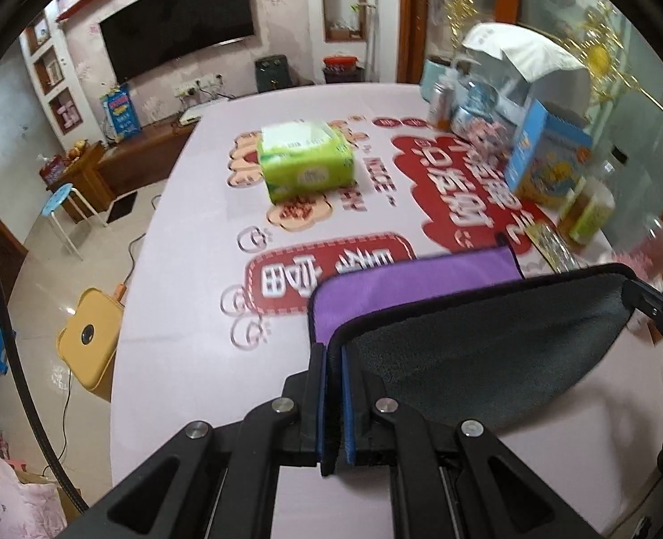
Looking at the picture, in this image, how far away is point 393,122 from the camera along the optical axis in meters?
0.556

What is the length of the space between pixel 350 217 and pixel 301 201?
0.082 meters

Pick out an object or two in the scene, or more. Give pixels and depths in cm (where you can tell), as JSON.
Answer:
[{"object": "pink printed tablecloth", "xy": [186, 319], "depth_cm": 30.2}, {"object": "green tissue pack", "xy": [305, 157], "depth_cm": 36.8}, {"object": "towel", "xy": [478, 364]}]

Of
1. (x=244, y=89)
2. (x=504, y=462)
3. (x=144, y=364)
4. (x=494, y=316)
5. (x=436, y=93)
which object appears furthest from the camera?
(x=244, y=89)

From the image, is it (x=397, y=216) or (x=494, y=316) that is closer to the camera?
(x=494, y=316)

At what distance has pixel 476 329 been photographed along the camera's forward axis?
143 mm

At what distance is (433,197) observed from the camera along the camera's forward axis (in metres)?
0.407

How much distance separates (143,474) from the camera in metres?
0.041

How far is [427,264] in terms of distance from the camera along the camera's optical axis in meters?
0.328

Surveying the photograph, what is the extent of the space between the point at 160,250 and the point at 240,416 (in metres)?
0.279

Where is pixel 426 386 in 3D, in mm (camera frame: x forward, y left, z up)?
(140, -54, -65)

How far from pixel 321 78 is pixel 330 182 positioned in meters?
1.732

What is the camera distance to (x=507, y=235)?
36.1cm

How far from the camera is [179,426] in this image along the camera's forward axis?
22.8 centimetres

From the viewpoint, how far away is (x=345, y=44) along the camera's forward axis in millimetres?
1440

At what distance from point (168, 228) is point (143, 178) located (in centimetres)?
187.1

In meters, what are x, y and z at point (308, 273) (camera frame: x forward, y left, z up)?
(0.333, 0.028, -0.005)

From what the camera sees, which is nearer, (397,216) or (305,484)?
(305,484)
